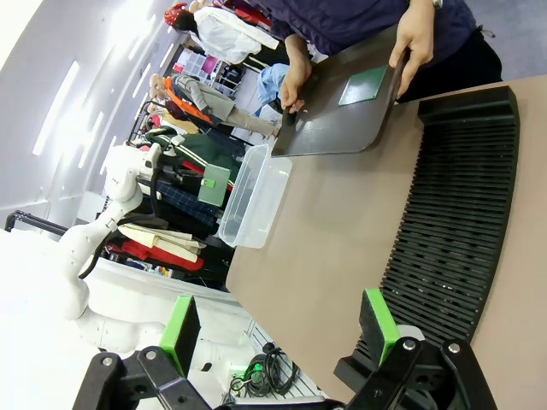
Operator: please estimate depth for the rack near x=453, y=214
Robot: about 38.6 cm
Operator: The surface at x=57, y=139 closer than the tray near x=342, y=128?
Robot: no
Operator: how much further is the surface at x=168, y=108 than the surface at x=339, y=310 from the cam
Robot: about 306.0 cm
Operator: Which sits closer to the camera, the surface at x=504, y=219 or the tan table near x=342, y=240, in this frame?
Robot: the surface at x=504, y=219
